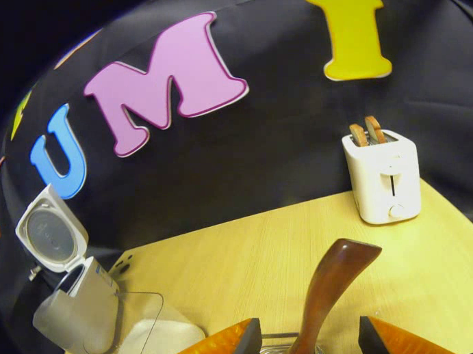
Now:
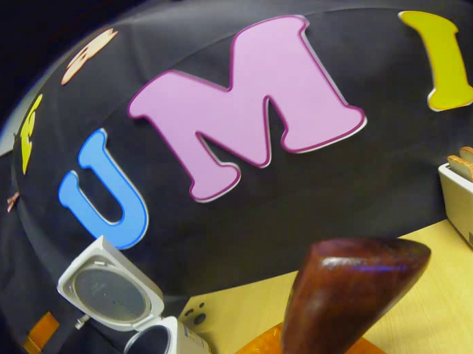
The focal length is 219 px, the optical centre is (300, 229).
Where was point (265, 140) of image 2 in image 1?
[167, 108]
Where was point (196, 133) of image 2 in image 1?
[122, 105]
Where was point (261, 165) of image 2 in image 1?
[163, 127]
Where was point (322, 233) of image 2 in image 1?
[225, 191]
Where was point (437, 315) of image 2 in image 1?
[293, 277]
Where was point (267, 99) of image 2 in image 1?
[171, 77]
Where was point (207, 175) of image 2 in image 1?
[126, 136]
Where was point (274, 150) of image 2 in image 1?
[173, 116]
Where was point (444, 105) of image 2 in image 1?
[345, 75]
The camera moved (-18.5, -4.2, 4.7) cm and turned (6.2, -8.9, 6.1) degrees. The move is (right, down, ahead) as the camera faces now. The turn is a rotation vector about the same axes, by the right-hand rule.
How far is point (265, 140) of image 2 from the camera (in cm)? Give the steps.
Match in image 1: (167, 108)
Lens distortion: too large to triangulate
Depth ≈ 34.2 cm
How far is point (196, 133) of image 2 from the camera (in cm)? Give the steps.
Match in image 1: (122, 105)
Lens distortion: too large to triangulate
Depth ≈ 31.7 cm
